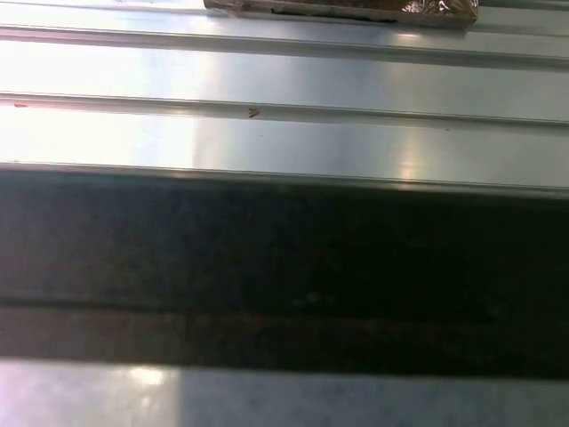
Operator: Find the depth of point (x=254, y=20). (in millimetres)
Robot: 208 mm
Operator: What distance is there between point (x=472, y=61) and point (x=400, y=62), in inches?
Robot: 1.8 in
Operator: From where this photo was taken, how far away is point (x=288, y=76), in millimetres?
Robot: 204 mm
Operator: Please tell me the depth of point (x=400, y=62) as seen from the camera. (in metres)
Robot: 0.209 m
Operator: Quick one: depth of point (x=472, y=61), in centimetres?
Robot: 21.1 cm
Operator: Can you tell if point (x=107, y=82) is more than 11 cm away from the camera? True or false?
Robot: true
